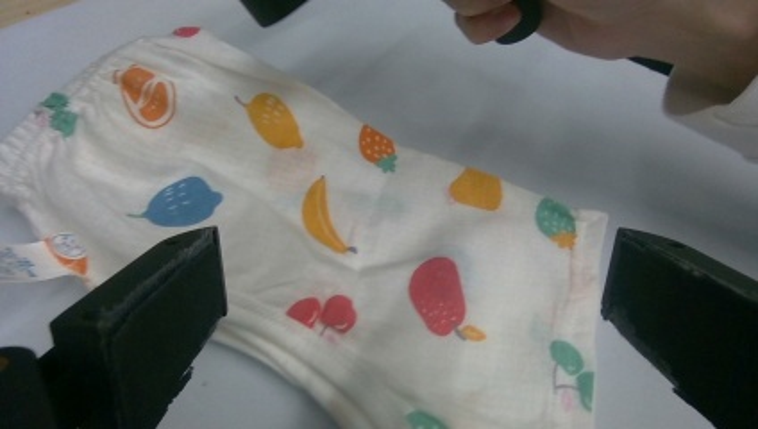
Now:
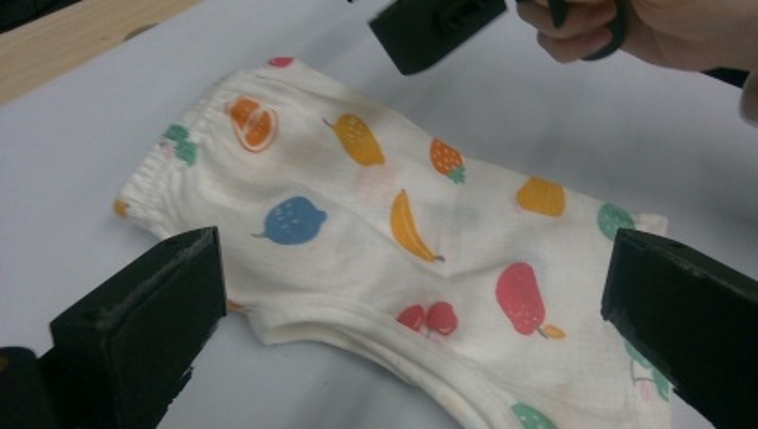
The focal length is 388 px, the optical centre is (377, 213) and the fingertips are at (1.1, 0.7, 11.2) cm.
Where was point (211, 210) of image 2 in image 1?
[80, 186]
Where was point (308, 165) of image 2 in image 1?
[211, 144]
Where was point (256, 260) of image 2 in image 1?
[123, 240]
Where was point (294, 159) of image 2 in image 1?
[195, 138]
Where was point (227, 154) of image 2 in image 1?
[112, 126]
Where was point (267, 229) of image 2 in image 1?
[149, 210]
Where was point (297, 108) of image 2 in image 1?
[203, 82]
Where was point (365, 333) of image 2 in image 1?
[248, 327]
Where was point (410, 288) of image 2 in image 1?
[304, 279]
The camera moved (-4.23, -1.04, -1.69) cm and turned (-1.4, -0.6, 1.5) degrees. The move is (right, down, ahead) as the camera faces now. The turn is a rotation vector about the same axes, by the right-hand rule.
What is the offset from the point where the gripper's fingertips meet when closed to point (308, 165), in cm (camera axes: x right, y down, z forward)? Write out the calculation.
Match in image 1: (211, 144)
Lens distortion: small
Without the rotation = (211, 144) rotated by (1.4, 0.6, -1.5) degrees = (213, 139)
Parallax in x = 213 - 308 = -95 px
Pixels from centre = 213 - 377 = -164 px
Depth = (focal length * move right - pixels from centre * move ahead) / parallax = (388 * (-4.23) - (-164) * (-1.69)) / (-95) = (-1641.24 - 277.16) / (-95) = -1918.4 / (-95) = 20.2 cm
Right of the camera = (x - centre x) * depth / focal length = (308 - 377) * 20.2 / 388 = -3.6 cm
Down from the camera = (y - centre y) * depth / focal length = (165 - 213) * 20.2 / 388 = -2.5 cm
From the fingertips = (right, down, depth) - fingertips = (-3.6, -2.5, 20.2) - (1.1, 0.7, 11.2) = (-4.7, -3.2, 9.0) cm
Is that point where the fingertips would close? no
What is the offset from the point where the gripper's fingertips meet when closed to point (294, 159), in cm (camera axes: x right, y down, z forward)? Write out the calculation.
Match in image 1: (195, 138)
Lens distortion: small
Without the rotation = (195, 138) rotated by (1.4, 0.6, -1.5) degrees = (197, 133)
Parallax in x = 197 - 294 = -97 px
Pixels from centre = 197 - 377 = -180 px
Depth = (focal length * move right - pixels from centre * move ahead) / parallax = (388 * (-4.23) - (-180) * (-1.69)) / (-97) = (-1641.24 - 304.2) / (-97) = -1945.44 / (-97) = 20.1 cm
Right of the camera = (x - centre x) * depth / focal length = (294 - 377) * 20.1 / 388 = -4.3 cm
Down from the camera = (y - centre y) * depth / focal length = (159 - 213) * 20.1 / 388 = -2.8 cm
From the fingertips = (right, down, depth) - fingertips = (-4.3, -2.8, 20.1) - (1.1, 0.7, 11.2) = (-5.4, -3.5, 8.9) cm
Is that point where the fingertips would close? no
